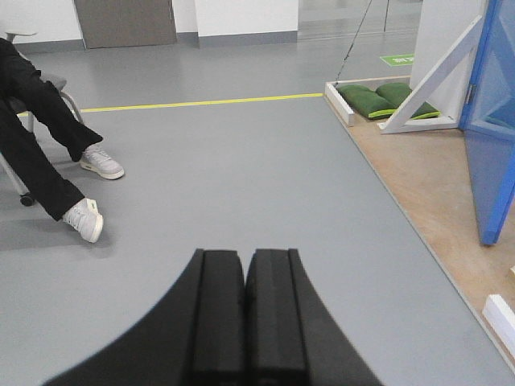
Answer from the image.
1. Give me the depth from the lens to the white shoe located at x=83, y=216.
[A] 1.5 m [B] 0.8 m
[A]
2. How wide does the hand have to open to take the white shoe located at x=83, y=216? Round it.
0.1 m
